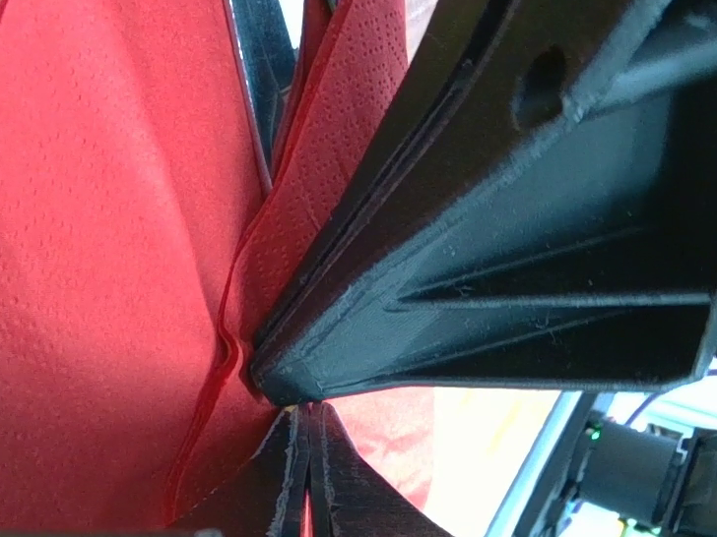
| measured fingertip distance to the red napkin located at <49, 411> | 2.6 in |
